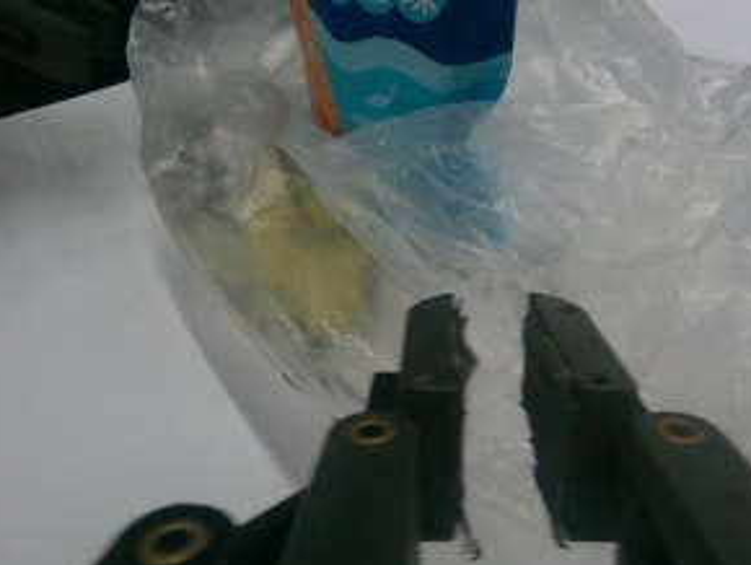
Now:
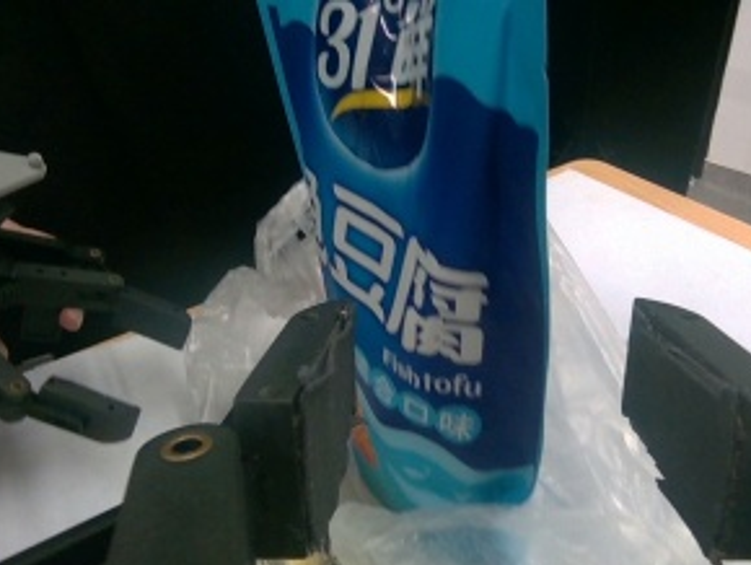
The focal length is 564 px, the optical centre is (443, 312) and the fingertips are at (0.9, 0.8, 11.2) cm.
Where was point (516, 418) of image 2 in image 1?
out of view
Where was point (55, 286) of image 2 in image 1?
out of view
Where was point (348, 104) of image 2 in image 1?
out of view
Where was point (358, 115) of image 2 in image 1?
out of view
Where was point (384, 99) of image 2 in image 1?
out of view
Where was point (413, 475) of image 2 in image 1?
[376, 103]
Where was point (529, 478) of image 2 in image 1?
[504, 71]
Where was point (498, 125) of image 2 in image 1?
out of view
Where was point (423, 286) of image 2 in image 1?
out of view
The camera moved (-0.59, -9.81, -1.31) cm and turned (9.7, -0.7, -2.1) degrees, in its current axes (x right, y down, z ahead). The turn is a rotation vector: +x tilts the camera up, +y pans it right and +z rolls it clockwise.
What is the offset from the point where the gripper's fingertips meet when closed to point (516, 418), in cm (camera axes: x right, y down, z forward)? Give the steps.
In image 1: out of view, so can't triangulate
Estimated depth ≈ 17.6 cm
Right of the camera = (x - centre x) * depth / focal length = (516 - 443) * 17.6 / 564 = 2.3 cm
Down from the camera = (y - centre y) * depth / focal length = (418 - 312) * 17.6 / 564 = 3.3 cm
From the fingertips = (right, down, depth) - fingertips = (2.3, 3.3, 17.6) - (0.9, 0.8, 11.2) = (1.4, 2.5, 6.4) cm
Would the fingertips close on that exact spot? no
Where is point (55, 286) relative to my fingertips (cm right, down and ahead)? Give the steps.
In image 1: out of view, so can't triangulate
Estimated depth ≈ 27.1 cm
Right of the camera ≈ -18.8 cm
Down from the camera ≈ -1.3 cm
From the fingertips = (right, down, depth) - fingertips = (-18.8, -1.3, 27.1) - (0.9, 0.8, 11.2) = (-19.7, -2.1, 15.9) cm
Would the fingertips close on that exact spot? no
